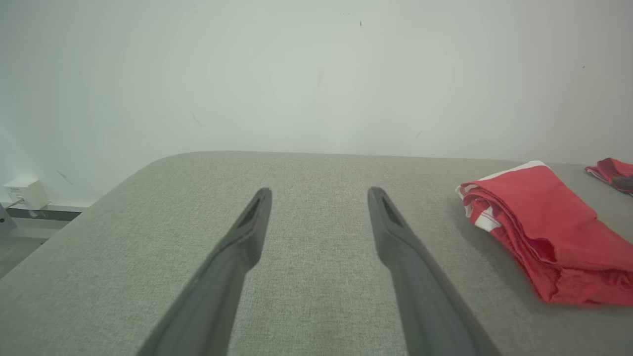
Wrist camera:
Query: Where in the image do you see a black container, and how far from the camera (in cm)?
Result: black container not found
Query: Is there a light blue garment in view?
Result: no
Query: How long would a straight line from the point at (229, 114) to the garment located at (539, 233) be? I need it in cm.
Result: 62.5
